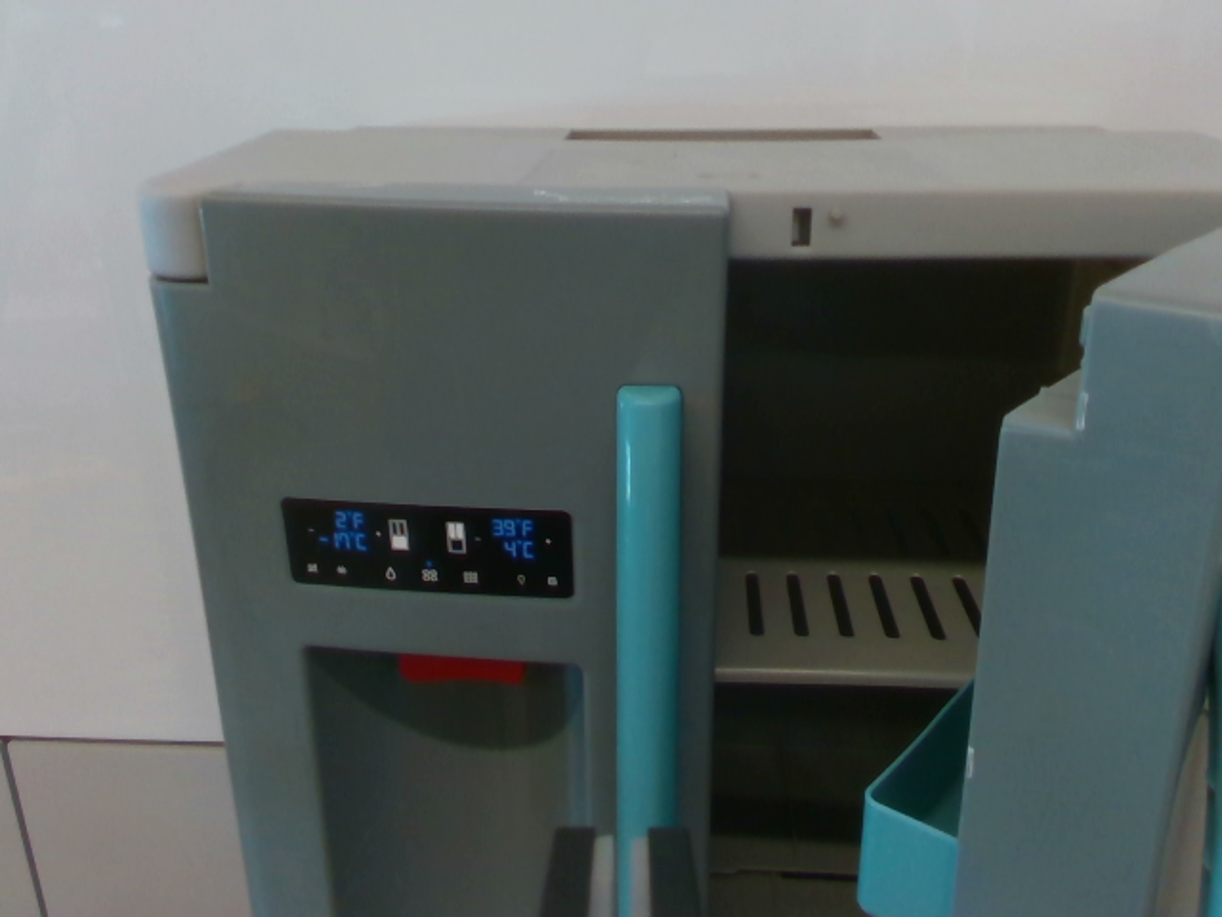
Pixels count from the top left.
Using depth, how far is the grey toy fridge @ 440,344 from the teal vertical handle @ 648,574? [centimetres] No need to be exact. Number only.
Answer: 8
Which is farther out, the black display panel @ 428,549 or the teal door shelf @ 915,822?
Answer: black display panel
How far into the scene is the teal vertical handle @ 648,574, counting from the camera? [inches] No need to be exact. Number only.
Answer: 12
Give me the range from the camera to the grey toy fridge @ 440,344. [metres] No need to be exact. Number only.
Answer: 0.31
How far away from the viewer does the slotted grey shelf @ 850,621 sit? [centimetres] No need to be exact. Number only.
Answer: 43
